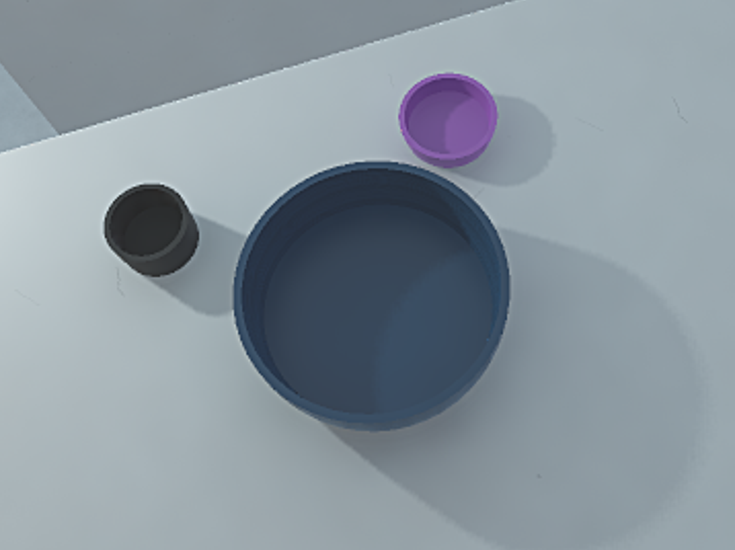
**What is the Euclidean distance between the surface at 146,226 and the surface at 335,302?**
approx. 11.5 cm

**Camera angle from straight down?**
approx. 22°

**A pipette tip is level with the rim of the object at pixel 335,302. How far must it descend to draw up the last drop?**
approx. 3.6 cm

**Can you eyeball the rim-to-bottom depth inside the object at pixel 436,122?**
approx. 1.2 cm

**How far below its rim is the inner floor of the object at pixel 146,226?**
approx. 2.1 cm

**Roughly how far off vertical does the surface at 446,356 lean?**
approx. 90°

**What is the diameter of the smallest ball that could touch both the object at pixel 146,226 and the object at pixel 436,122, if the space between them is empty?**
approx. 12.2 cm

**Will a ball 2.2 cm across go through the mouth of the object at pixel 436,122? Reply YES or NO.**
YES

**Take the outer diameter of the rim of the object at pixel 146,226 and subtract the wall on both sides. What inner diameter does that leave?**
approx. 3.9 cm

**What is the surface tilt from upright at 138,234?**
approx. 89°

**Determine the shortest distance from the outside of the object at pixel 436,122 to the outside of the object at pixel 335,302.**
approx. 2.2 cm

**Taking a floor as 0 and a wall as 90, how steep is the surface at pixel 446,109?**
approx. 0°

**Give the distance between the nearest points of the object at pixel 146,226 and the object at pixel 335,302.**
approx. 3.9 cm

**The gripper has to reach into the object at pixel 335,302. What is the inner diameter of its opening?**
approx. 12.5 cm

